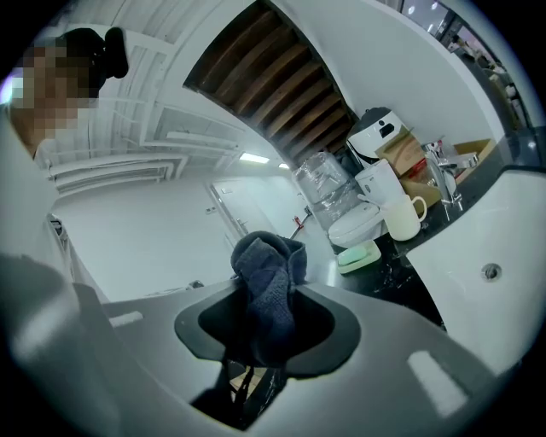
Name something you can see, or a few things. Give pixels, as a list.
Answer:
- bunched dark blue-grey cloth [267, 286]

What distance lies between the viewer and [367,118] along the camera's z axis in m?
0.829

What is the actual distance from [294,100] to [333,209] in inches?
60.23

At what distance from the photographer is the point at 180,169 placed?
5.644 ft

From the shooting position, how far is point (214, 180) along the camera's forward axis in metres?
2.438

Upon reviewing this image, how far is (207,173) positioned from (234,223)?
45.82 inches

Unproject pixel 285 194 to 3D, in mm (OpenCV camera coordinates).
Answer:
(489, -725, 4439)

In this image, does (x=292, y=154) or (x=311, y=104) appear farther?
(x=292, y=154)

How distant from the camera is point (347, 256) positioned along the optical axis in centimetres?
32.9

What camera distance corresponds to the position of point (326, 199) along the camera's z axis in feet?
4.181

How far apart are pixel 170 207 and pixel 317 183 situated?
195.5 cm

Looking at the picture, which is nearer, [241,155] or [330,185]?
[330,185]

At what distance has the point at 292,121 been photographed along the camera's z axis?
1671 millimetres

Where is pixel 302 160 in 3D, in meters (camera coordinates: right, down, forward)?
(0.569, -1.004, 2.220)

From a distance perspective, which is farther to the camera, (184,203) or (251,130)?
(251,130)

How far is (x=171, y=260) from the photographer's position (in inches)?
50.42

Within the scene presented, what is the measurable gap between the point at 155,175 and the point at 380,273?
238.9 cm

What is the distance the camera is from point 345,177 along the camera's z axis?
1.148 meters
